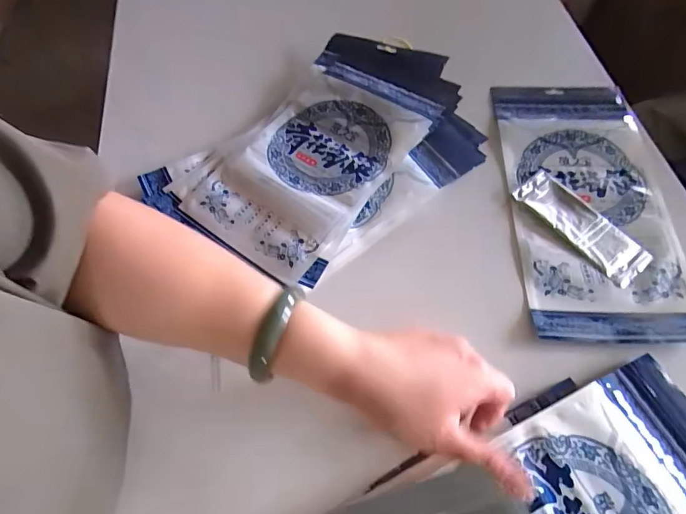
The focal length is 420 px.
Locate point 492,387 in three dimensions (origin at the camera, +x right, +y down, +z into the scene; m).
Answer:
(0.099, 0.087, 0.282)

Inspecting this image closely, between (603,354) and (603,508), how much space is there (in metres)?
0.12

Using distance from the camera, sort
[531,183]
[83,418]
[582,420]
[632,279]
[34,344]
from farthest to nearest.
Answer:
1. [531,183]
2. [632,279]
3. [582,420]
4. [83,418]
5. [34,344]

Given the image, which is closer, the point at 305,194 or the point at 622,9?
the point at 305,194

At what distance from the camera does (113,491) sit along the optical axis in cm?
28.2

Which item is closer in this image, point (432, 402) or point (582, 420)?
point (432, 402)

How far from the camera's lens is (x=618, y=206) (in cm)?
41.9

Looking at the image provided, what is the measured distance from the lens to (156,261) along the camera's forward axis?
0.922ft

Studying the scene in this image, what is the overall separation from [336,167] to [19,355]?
11.67 inches

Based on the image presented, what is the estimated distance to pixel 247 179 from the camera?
1.374ft

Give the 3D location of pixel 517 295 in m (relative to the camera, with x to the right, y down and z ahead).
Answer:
(0.157, 0.035, 0.382)

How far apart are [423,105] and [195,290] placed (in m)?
0.31

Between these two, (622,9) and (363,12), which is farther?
(622,9)

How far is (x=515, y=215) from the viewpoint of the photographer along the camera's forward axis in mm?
419

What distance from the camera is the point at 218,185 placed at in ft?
1.38

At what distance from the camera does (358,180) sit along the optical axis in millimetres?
412

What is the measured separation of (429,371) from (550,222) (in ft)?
0.75

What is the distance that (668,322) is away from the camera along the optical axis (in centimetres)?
36.1

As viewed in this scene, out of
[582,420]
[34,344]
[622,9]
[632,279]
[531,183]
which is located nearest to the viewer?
[34,344]

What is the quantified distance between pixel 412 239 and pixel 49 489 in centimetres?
32.1

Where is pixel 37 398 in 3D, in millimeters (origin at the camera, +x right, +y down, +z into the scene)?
(-161, 74, 223)

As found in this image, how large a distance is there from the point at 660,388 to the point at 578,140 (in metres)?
0.26

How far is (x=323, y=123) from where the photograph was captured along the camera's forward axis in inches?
17.94
